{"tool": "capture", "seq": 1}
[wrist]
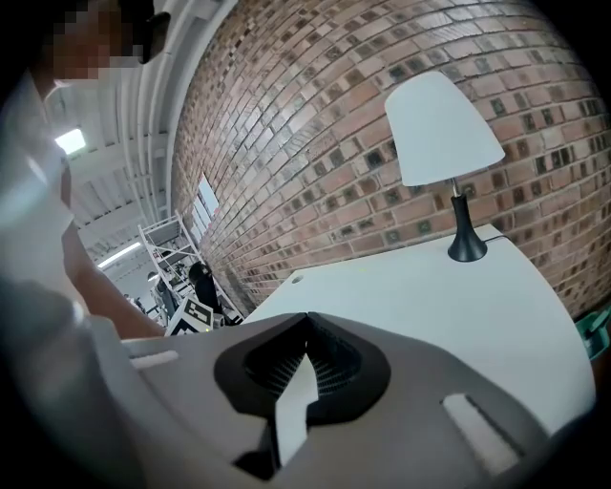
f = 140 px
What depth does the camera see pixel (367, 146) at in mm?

Approx. 347 millimetres.

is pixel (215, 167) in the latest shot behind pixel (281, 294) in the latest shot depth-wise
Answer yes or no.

Yes.

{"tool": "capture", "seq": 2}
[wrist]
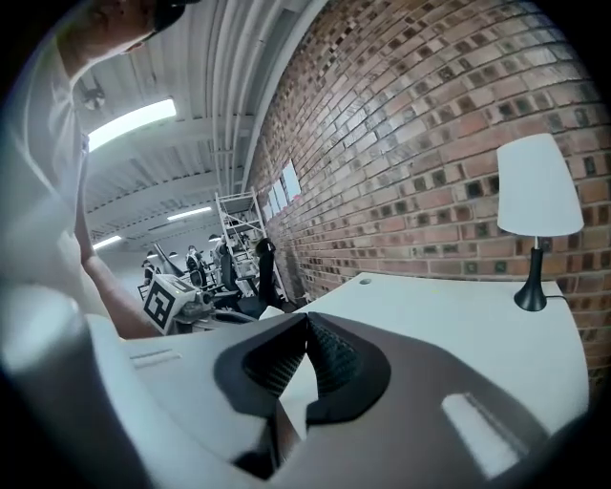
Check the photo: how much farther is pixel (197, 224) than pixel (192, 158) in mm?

Approx. 1531 millimetres.

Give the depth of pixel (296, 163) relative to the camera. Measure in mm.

Approx. 1013 millimetres.

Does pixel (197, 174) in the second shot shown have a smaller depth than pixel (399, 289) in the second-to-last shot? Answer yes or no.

No.

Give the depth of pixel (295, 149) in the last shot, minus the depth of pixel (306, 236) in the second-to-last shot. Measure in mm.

347 millimetres.

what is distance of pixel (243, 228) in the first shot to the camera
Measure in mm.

Approx. 871 millimetres.

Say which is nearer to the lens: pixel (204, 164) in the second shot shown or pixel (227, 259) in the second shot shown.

Pixel (227, 259) in the second shot shown.

